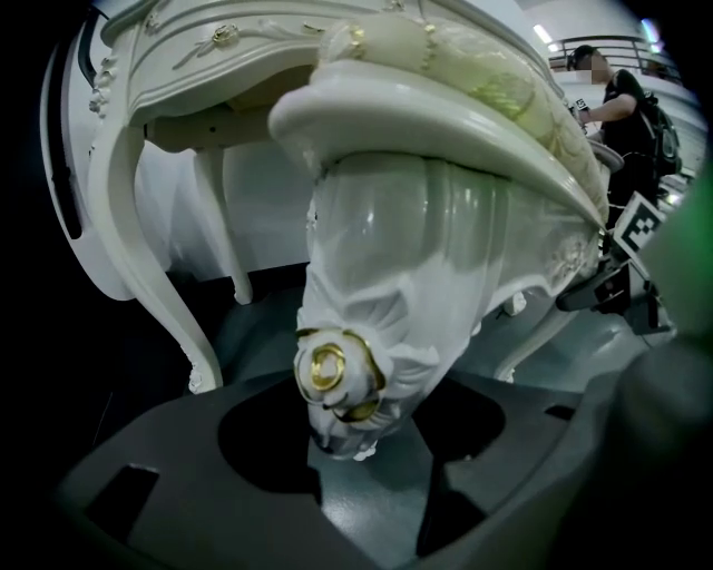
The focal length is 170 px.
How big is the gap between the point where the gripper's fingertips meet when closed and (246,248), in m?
0.649

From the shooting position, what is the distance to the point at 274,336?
466mm

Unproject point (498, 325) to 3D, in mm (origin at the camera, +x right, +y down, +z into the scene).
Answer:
(493, 149, 484)

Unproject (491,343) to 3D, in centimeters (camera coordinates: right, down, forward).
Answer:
(41.9, 18.9, 43.2)

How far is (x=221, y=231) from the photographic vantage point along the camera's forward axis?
42.3 centimetres

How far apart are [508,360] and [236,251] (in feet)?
3.026

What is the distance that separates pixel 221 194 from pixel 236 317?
0.413 meters

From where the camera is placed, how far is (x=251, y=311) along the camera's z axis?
54.7 cm

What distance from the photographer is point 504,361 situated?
0.376 m

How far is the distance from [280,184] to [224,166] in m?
0.195

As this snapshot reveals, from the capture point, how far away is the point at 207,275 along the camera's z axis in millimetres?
572

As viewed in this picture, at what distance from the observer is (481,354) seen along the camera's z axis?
0.406 m

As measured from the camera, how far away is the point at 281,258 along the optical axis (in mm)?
629

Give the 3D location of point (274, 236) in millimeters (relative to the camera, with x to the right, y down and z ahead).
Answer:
(-312, -175, 574)

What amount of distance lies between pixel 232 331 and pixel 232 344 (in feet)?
0.195

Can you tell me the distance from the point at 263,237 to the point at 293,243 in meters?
0.114

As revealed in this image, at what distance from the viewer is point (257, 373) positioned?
361 millimetres

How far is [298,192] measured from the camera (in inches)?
20.29

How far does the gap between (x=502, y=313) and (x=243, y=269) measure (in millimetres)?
981

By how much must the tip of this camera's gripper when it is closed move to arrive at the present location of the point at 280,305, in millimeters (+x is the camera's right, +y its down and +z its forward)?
(-297, 28, 473)
